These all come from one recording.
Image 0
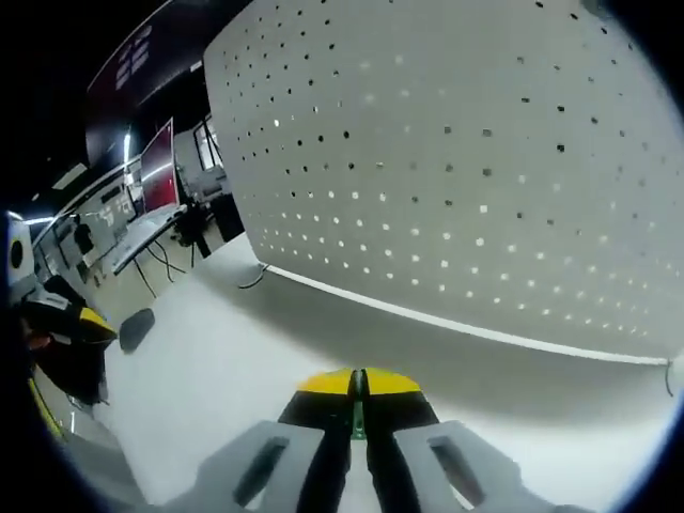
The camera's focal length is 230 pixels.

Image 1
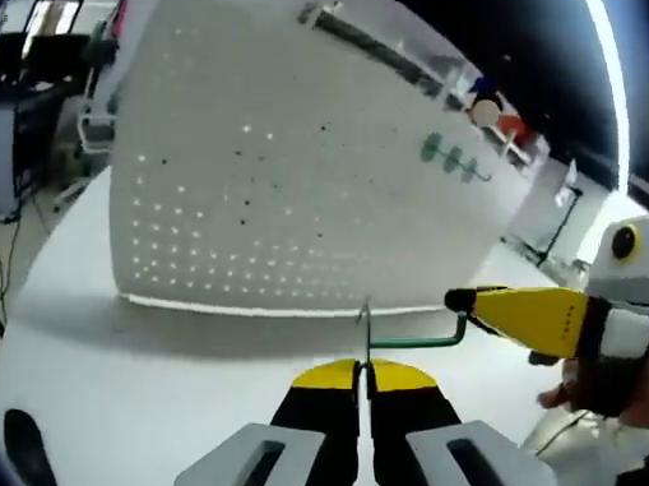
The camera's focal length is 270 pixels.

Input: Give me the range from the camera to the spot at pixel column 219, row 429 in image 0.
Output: approximately 13.9cm
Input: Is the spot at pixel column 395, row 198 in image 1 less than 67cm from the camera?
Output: yes
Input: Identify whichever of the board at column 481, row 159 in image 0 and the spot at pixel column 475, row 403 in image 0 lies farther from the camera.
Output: the spot at pixel column 475, row 403 in image 0
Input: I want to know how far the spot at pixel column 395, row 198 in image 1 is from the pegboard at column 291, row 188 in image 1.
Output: approximately 14.8cm
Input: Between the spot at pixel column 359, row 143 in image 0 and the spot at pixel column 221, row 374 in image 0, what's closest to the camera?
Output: the spot at pixel column 359, row 143 in image 0
